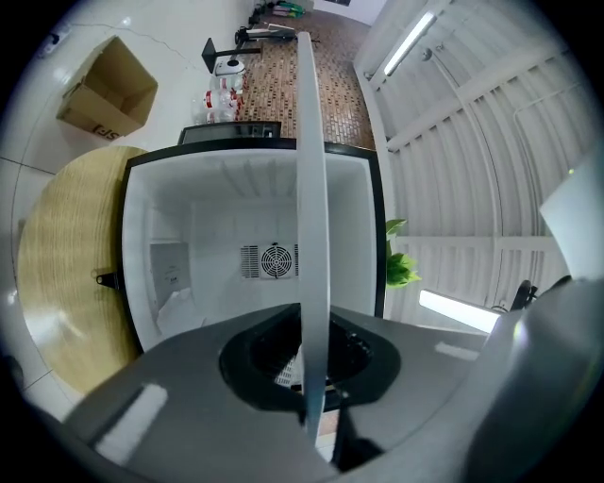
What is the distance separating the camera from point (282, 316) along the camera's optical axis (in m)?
0.08

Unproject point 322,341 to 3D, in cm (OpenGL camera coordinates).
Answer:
(0.9, -5.8, -6.8)

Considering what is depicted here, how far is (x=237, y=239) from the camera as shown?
0.690 ft

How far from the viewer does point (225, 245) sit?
0.684ft

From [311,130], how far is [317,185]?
0.122 ft

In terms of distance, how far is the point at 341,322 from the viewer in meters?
0.07

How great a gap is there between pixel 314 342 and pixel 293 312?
0.02 m

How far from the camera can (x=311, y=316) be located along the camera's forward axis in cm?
6.8

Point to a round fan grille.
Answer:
(275, 258)

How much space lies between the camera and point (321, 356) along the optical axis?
6.7 centimetres

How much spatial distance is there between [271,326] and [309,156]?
9.4 centimetres

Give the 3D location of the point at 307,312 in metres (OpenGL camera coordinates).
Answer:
(0.001, -0.039, -0.068)

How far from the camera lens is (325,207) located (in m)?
0.07

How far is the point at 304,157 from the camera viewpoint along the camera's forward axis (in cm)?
7.4
